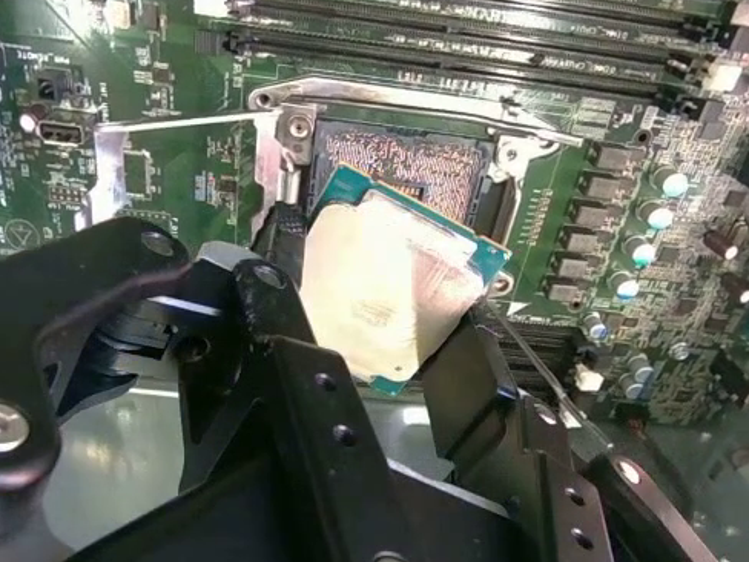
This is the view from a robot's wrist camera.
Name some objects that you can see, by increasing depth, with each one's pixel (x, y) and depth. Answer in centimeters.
- black RAM slot: [244, 42]; 17.9 cm
- silver cylindrical capacitor: [671, 181]; 20.1 cm
- silver cylindrical capacitor: [657, 215]; 20.7 cm
- silver cylindrical capacitor: [642, 252]; 21.5 cm
- silver cylindrical capacitor: [623, 286]; 22.3 cm
- silver cylindrical capacitor: [593, 326]; 23.4 cm
- silver cylindrical capacitor: [639, 366]; 24.7 cm
- silver cylindrical capacitor: [628, 384]; 25.2 cm

